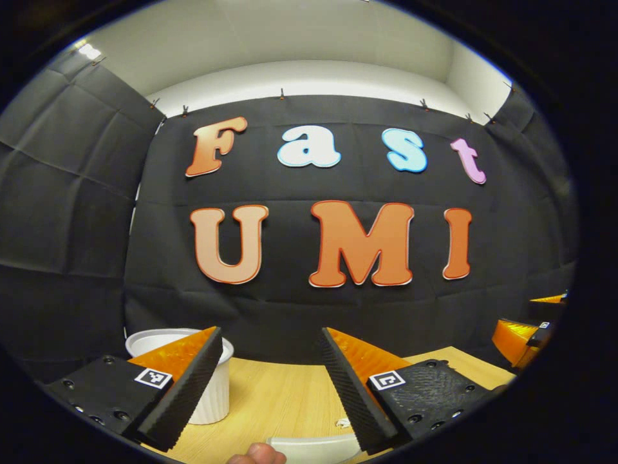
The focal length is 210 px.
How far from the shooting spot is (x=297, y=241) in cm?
57.8

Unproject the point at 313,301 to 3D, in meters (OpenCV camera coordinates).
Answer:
(0.018, 0.221, 0.547)

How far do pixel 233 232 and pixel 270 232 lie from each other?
116 millimetres

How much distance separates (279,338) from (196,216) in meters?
0.505

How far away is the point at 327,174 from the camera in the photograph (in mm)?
623

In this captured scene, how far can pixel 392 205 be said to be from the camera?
0.591 metres

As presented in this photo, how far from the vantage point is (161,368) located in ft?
0.166

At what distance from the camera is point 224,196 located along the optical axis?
0.614 m

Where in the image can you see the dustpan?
(314, 445)

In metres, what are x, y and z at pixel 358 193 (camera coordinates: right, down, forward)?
(0.153, -0.131, 0.608)

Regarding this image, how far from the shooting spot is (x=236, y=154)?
647 mm

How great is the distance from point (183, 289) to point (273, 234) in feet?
1.175

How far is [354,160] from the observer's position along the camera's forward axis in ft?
2.079

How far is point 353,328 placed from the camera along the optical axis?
531 millimetres

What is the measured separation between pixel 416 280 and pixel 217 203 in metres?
0.682
